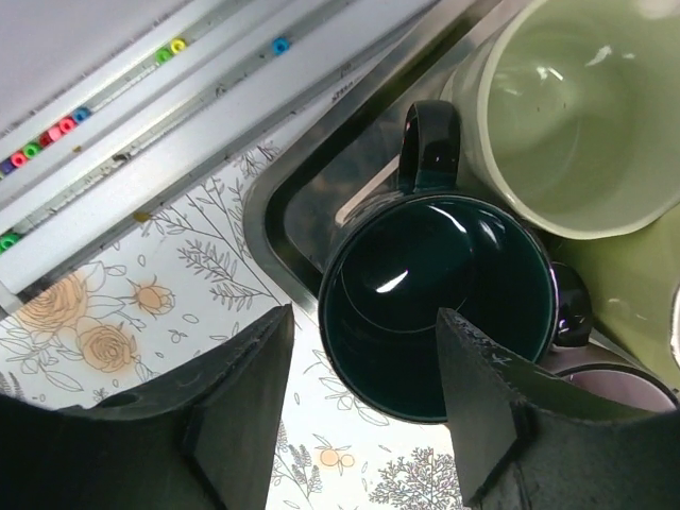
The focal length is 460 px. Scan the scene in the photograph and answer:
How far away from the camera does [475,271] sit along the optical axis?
0.188m

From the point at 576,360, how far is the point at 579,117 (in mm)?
113

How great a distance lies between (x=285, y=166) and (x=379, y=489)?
19.9cm

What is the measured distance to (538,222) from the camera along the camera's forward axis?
15.4cm

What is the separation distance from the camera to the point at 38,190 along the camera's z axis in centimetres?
25.5

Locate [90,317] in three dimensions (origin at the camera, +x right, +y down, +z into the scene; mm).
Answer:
(-133, 33, 252)

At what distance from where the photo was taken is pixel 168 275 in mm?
248

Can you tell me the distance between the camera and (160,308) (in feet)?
0.824

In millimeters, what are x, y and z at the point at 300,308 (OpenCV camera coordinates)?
(-21, 29, 252)

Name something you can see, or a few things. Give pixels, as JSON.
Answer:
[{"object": "dark green cup", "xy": [434, 298]}]

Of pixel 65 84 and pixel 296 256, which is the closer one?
pixel 296 256

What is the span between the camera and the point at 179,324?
0.253 meters

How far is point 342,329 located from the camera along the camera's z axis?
0.577 feet

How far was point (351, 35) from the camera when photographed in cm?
24.1

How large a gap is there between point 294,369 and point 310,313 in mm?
34

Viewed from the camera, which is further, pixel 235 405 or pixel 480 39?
pixel 480 39

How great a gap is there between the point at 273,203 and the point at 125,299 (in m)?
0.096

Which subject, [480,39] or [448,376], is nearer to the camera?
[448,376]
